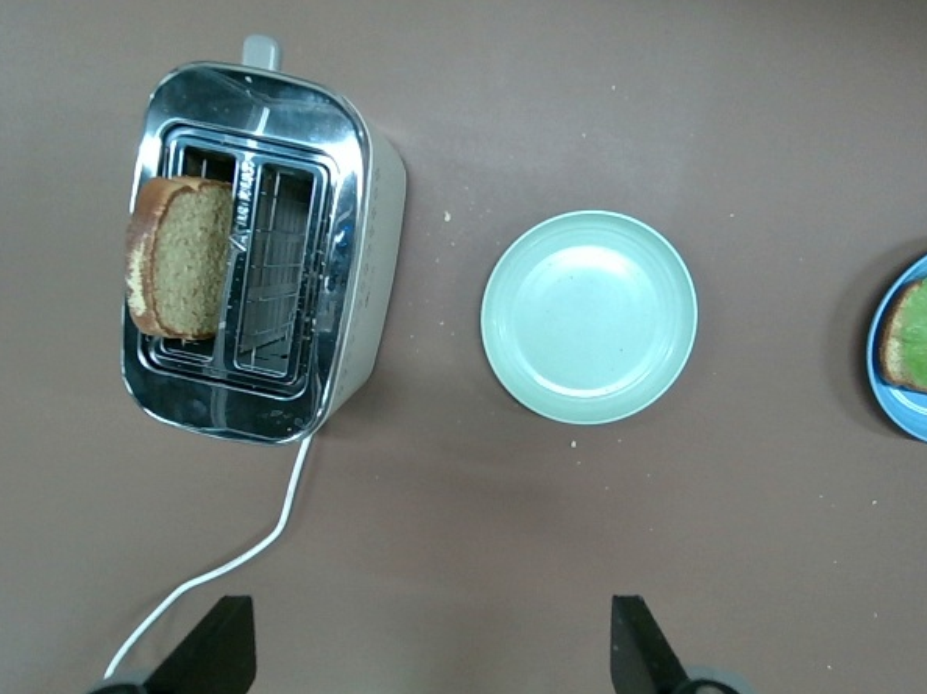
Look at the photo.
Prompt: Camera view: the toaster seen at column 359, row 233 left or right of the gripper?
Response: Left

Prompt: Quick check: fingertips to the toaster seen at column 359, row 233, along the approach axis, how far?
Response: 25 cm

